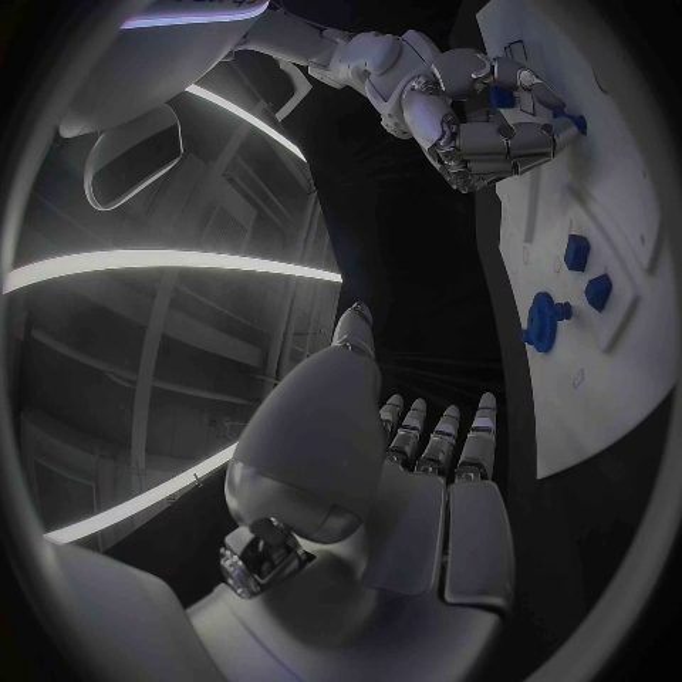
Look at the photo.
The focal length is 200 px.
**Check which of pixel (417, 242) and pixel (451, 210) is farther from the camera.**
pixel (417, 242)

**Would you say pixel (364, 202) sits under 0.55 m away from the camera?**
no

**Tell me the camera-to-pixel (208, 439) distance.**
2.24 m

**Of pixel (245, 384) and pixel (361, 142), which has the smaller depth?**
pixel (361, 142)

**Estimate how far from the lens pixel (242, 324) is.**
2.57 m

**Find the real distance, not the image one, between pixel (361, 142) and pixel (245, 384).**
2.89 m

